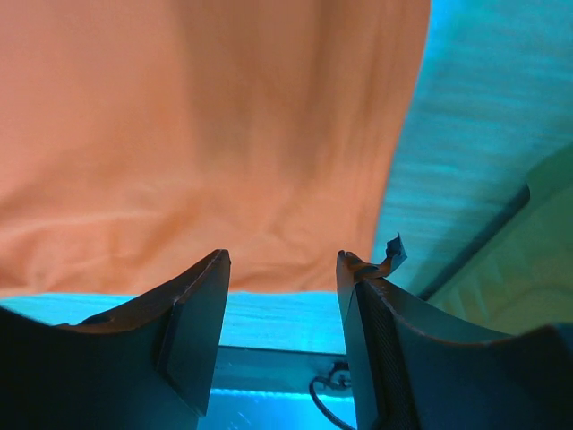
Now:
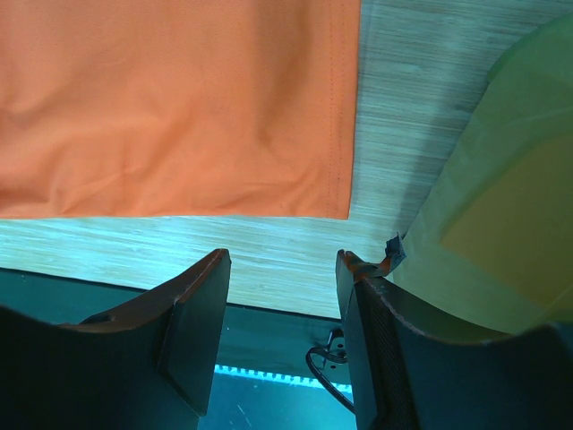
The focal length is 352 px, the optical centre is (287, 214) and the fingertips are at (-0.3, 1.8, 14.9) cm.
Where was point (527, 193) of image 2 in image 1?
out of view
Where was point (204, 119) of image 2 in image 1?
[206, 213]
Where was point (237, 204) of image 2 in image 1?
[244, 283]
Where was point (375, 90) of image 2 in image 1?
[402, 186]
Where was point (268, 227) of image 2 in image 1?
[276, 297]
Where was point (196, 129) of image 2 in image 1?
[197, 221]
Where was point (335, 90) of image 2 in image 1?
[360, 186]
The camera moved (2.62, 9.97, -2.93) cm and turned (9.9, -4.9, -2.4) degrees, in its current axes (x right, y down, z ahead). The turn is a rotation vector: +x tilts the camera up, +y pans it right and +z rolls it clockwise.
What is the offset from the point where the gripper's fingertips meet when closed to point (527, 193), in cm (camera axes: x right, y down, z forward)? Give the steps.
Same point in image 1: out of view, so can't triangulate
Depth ≈ 13.3 cm
Right of the camera = (x - centre x) × depth / focal length = (527 - 287) × 13.3 / 352 = 9.1 cm
Down from the camera = (y - centre y) × depth / focal length = (193 - 214) × 13.3 / 352 = -0.8 cm
From the fingertips = (right, down, depth) - fingertips = (9.1, -0.8, 13.3) - (-0.3, 1.8, 14.9) = (9.4, -2.6, -1.6) cm
Is that point where the fingertips would close? no
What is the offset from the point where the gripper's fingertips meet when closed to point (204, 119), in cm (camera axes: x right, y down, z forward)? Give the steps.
Same point in image 1: (206, 213)
Lens distortion: small
Corrected for the turn = (206, 213) rotated by (-9.9, 4.9, 2.4) degrees = (235, 271)
Shift in y = 271 - 119 = 152 px
Pixels from centre = 271 - 214 = 57 px
Depth = (focal length × move down - pixels from centre × move ahead) / shift = (352 × 9.97 - 57 × (-2.93)) / 152 = (3509.44 - (-167.01)) / 152 = 3676.45 / 152 = 24.2 cm
Right of the camera = (x - centre x) × depth / focal length = (204 - 287) × 24.2 / 352 = -5.7 cm
Down from the camera = (y - centre y) × depth / focal length = (119 - 214) × 24.2 / 352 = -6.5 cm
From the fingertips = (right, down, depth) - fingertips = (-5.7, -6.5, 24.2) - (-0.3, 1.8, 14.9) = (-5.4, -8.3, 9.3) cm
Is that point where the fingertips would close? no
